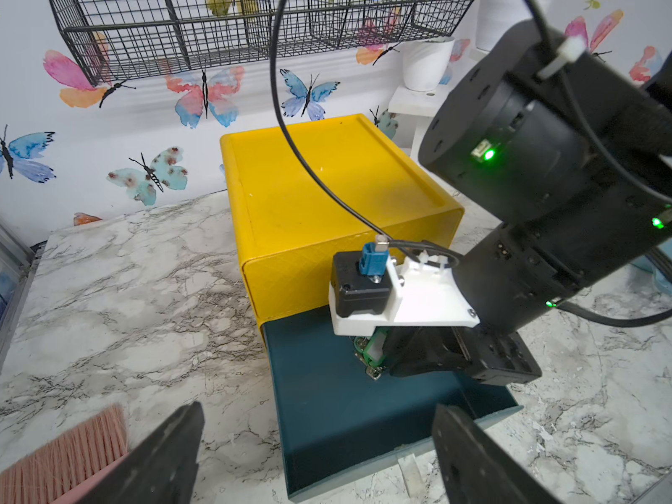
Q: Which object has the greater depth, pixel <185, 87> or pixel <482, 69>?
[A] pixel <482, 69> [B] pixel <185, 87>
A: [B]
Q: Which object has the greater depth, pixel <358, 140> or pixel <171, 281>?
[A] pixel <171, 281> [B] pixel <358, 140>
A: [A]
Q: Which object has the greater depth, pixel <364, 358> or pixel <548, 89>?
[A] pixel <548, 89> [B] pixel <364, 358>
A: [B]
